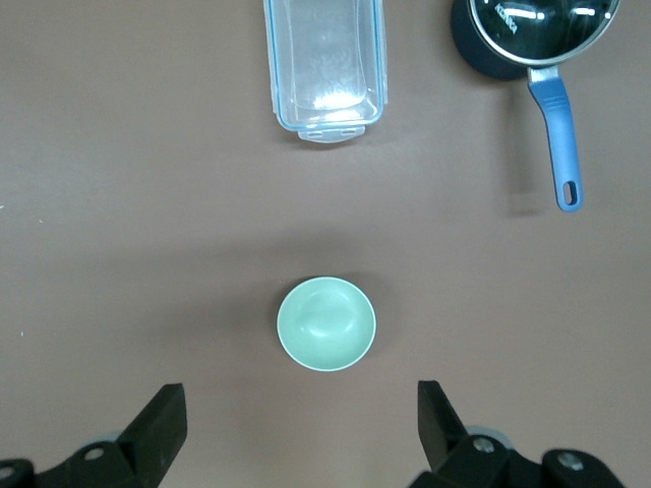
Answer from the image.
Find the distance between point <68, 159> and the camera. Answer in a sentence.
Looking through the camera, point <68, 159> is about 0.560 m away.
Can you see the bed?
No.
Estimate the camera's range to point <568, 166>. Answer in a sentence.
Point <568, 166> has a depth from the camera of 0.470 m.
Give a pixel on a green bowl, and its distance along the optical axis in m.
<328, 325>, 0.585 m
